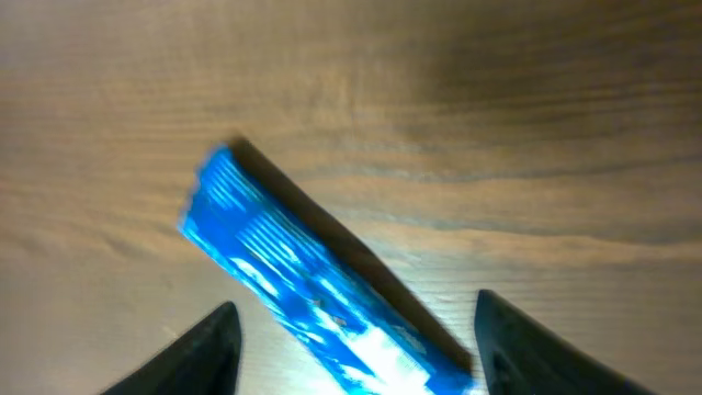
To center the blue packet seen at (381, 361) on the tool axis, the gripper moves 17 millimetres to the right and 83 millimetres down.
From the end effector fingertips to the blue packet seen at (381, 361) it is 103 millimetres.
